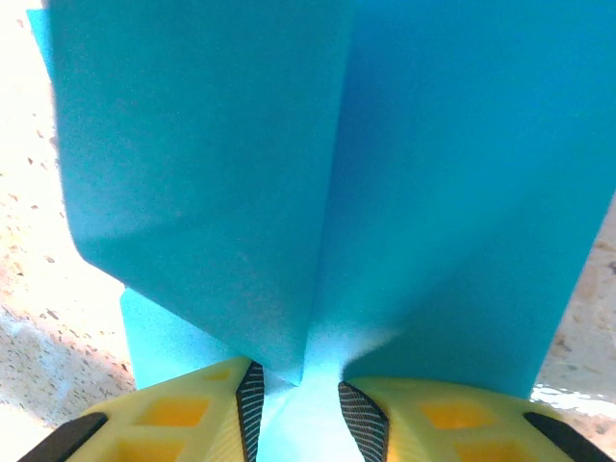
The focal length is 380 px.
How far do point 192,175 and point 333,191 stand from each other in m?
0.028

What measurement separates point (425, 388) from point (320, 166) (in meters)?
0.046

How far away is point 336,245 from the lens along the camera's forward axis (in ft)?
0.225

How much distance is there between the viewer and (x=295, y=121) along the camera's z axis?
61 millimetres

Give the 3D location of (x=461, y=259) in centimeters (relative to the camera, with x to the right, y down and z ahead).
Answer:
(2.5, 0.4, 6.3)

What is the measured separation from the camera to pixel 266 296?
0.262ft

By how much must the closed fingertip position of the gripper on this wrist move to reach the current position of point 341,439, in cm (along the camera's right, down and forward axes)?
(0.7, 1.8, 0.2)

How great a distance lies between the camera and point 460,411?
0.219ft

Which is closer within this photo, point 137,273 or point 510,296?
point 510,296

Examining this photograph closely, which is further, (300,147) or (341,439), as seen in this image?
(341,439)

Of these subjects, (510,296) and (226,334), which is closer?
(510,296)

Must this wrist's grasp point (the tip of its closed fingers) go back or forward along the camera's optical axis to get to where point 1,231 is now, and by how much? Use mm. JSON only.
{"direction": "forward", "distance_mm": 37}

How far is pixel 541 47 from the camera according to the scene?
0.047 metres

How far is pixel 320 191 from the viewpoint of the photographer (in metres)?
0.065

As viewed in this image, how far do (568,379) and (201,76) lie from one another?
89 millimetres

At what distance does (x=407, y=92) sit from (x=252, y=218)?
1.39 inches

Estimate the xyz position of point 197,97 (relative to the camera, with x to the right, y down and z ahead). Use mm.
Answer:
(-19, -24, 65)

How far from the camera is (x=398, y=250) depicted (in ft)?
0.214

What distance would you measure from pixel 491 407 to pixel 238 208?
0.057 m

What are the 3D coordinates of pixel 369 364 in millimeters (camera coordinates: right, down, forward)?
(13, 27, 79)

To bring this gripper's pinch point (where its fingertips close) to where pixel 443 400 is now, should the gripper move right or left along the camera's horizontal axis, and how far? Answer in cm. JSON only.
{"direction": "right", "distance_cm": 2.3}

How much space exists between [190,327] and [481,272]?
0.067 meters

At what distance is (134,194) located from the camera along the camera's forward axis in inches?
3.16

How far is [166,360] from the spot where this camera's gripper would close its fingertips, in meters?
0.041

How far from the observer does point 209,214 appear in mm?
75
